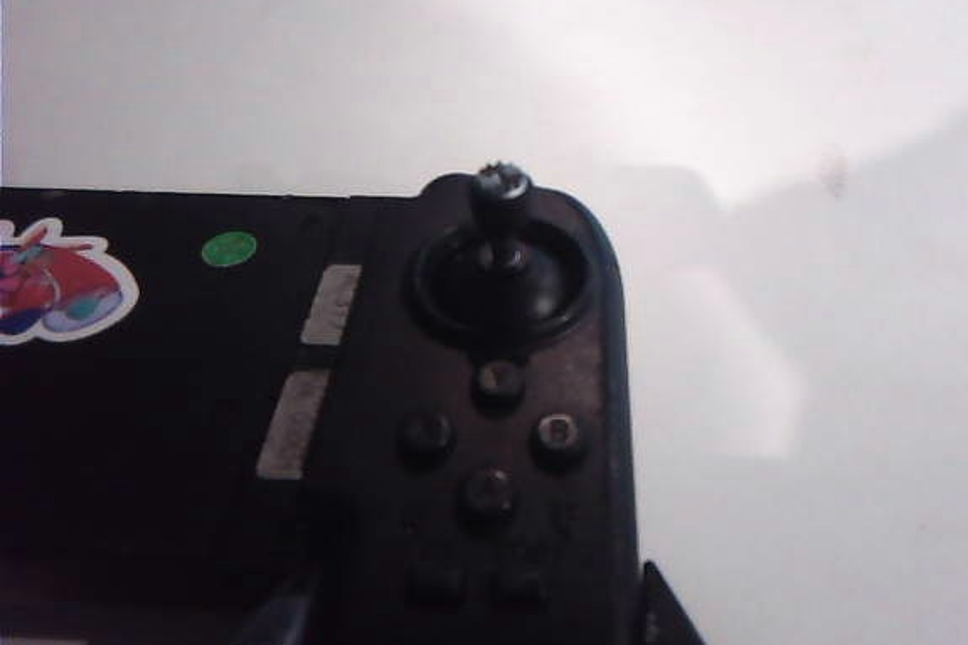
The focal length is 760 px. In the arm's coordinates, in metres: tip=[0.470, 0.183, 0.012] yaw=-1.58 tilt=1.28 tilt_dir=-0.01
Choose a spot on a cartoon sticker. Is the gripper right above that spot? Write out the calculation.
Cartoon sticker: at (64, 290)
Going straight down, the gripper lands at: (477, 573)
Gap right in the picture ≈ -0.081 m
Gap up in the picture ≈ 0.054 m
Picture right, in the arm's axes = (cos(yaw), sin(yaw)) = (cos(-1.58), sin(-1.58)) = (-0.009, -1.000)
Picture up, in the arm's axes = (-sin(yaw), cos(yaw)) = (1.000, -0.009)
Move = gap right * picture right + gap up * picture up = -0.081 * (-0.009, -1.000) + 0.054 * (1.000, -0.009) = (0.055, 0.081) m
Target = tip + move = (0.470, 0.183) + (0.055, 0.081) = (0.525, 0.264) m
Distance to move = sqrt(0.055^2 + 0.081^2) = 0.098 m
Lined up (within 0.02 m)? 0.098 >= 0.02, so no
